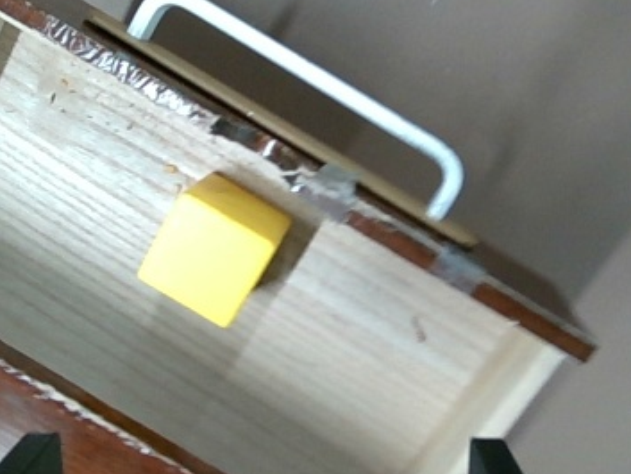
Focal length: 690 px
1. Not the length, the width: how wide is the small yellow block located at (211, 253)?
0.050 m
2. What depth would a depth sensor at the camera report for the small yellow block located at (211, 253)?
0.315 m
